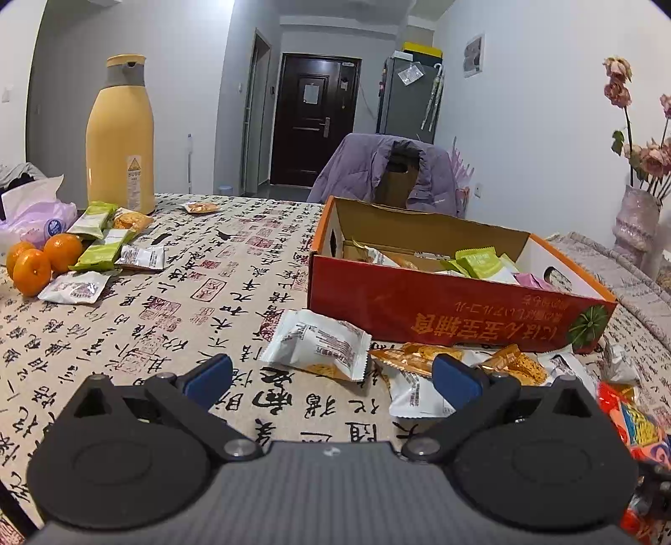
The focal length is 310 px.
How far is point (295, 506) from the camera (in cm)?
4.3
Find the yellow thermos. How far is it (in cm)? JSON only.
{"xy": [120, 138], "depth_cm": 40.0}
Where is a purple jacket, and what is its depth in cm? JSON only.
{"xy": [360, 167], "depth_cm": 115.4}
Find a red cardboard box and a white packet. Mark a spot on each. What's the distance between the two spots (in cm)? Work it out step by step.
Red cardboard box: at (453, 310), depth ≈ 24.3 cm
White packet: at (319, 350), depth ≈ 20.8 cm
Gap in the image plane ≈ 11.0 cm
Depth gap = 24.3 − 20.8 = 3.5 cm
Straight-line distance = √(gap in the image plane² + depth gap²) = √(11.0² + 3.5²) = 11.5 cm
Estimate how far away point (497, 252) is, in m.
0.447
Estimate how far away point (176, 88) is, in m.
2.135
